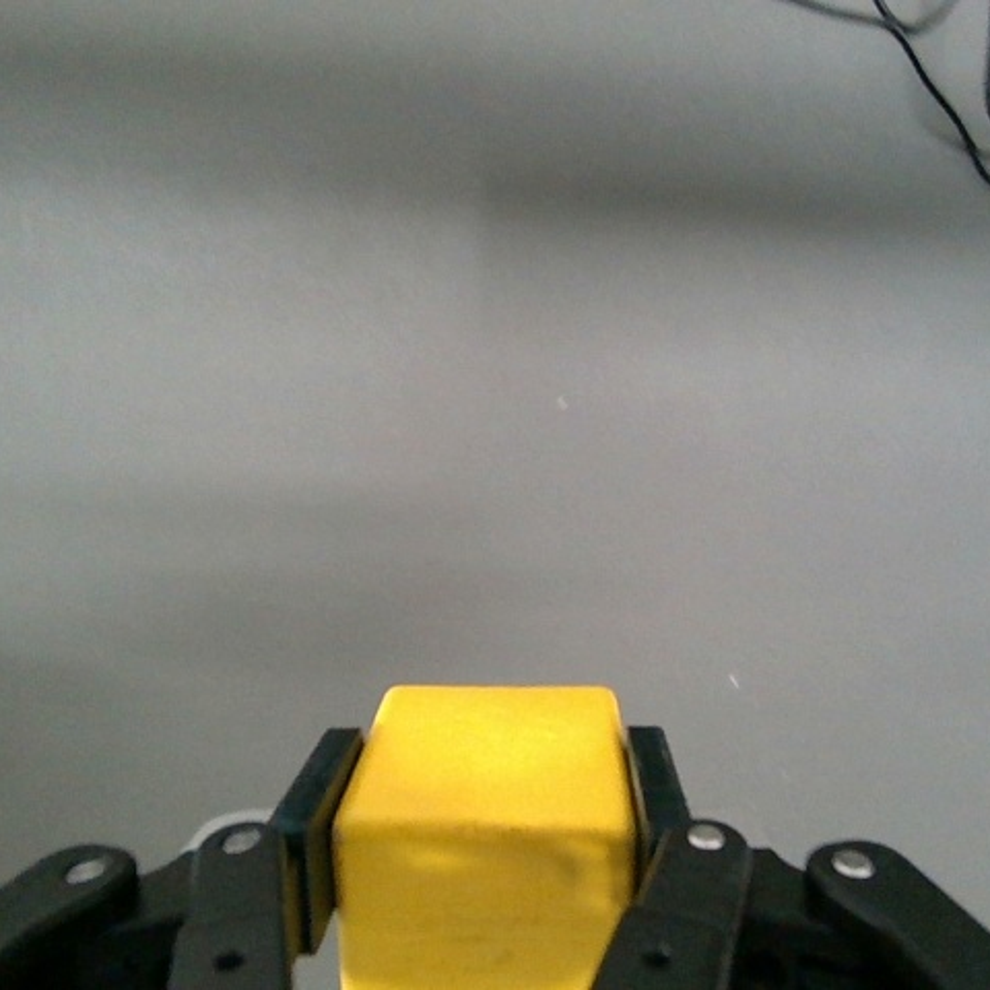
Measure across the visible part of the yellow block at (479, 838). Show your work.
Real span ≈ 4.6 cm
Opposite edges: (335, 838), (634, 838)
Span in pixels = 634 − 335 = 299 px
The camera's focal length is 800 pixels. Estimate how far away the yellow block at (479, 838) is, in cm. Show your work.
Depth = focal length × real span / span in pixels = 800 × 4.6 / 299 = 12.3 cm
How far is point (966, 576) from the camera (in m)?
0.556
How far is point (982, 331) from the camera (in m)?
0.522
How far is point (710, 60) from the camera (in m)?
0.497
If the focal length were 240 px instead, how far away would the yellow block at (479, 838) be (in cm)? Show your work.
Depth = focal length × real span / span in pixels = 240 × 4.6 / 299 = 3.7 cm
